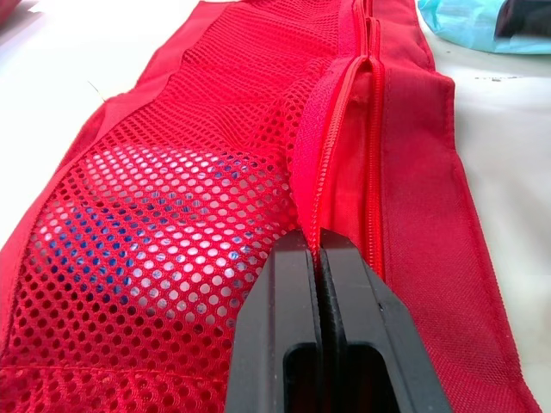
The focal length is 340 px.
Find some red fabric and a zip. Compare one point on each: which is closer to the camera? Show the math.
Red fabric: pixel (238, 142), depth ≈ 13.6 cm
Zip: pixel (368, 46), depth ≈ 17.3 cm
Depths: 13.6 < 17.3
Closer to the camera: red fabric
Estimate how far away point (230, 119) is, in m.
0.152
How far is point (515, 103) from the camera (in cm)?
16.8
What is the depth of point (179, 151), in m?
0.133
